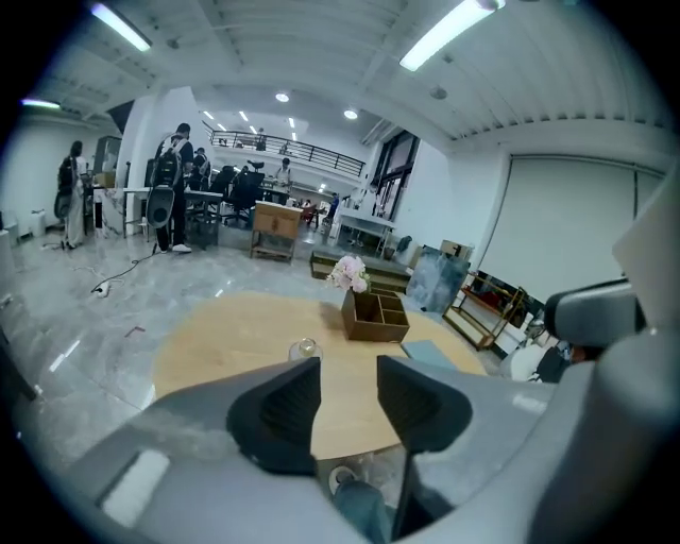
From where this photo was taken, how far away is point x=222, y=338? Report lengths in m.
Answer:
0.32
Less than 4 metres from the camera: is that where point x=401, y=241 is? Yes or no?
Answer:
Yes.
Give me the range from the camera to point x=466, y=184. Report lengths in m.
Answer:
1.86
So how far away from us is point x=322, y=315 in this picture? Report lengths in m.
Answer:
0.54
